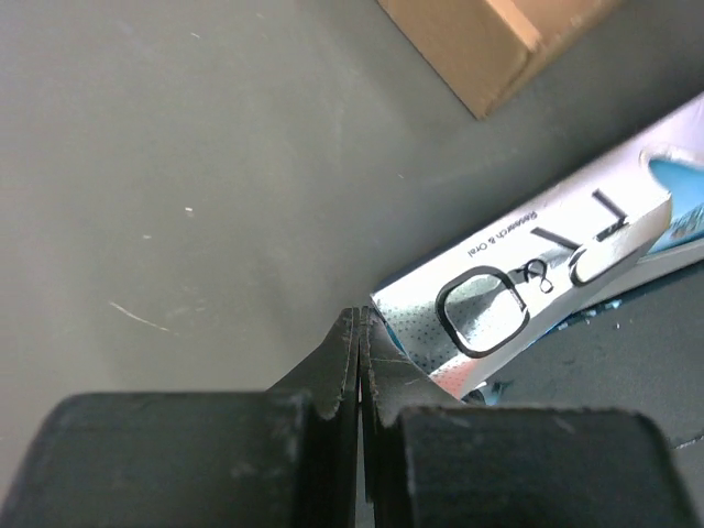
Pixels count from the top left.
please estimate depth for pixel 67,413
Report lengths in m.
=> 0.034 meters
Estimate depth: pixel 295,56. Report lengths in m.
=> 0.174 meters
Is pixel 508,381 at less than 0.09 meters from the camera?
=> nope
From where this photo was taken, how far away is pixel 43,208, in m?
=> 0.180 meters
